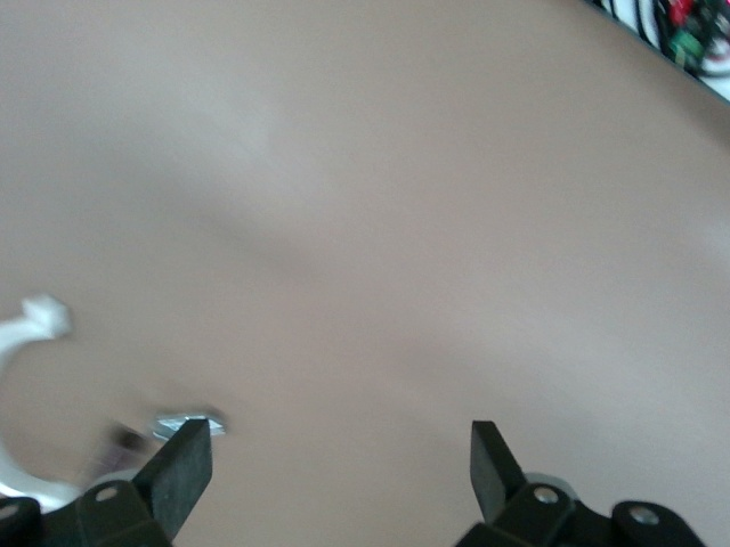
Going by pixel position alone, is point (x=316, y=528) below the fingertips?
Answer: yes
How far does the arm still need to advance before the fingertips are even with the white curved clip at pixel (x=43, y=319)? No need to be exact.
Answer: 23 centimetres
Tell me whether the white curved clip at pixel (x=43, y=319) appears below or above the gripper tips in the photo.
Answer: above
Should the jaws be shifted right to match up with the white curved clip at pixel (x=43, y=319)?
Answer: no
